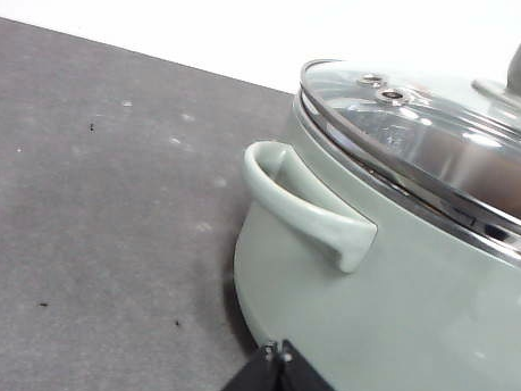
### What distance is the steamer near (417,319) from the robot's fingertips, in inches?
approximately 4 inches

